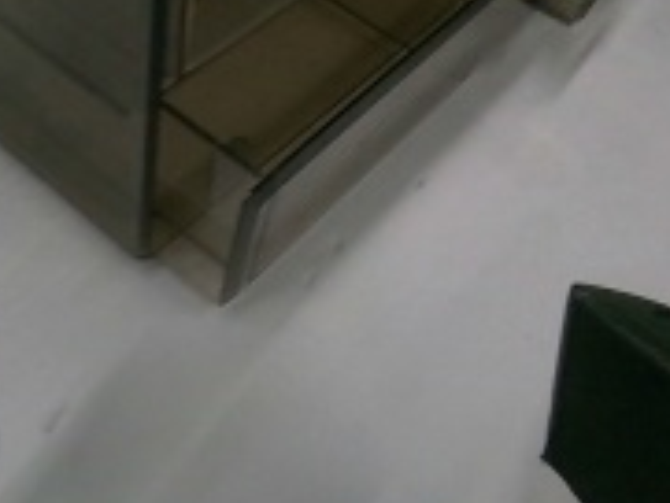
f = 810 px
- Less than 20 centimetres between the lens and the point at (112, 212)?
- yes
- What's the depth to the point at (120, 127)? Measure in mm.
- 115 millimetres
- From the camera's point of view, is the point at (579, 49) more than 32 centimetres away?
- no
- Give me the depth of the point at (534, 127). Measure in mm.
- 185 millimetres
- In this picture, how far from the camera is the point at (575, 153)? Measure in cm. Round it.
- 18 centimetres
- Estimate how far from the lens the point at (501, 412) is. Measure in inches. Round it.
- 6 inches
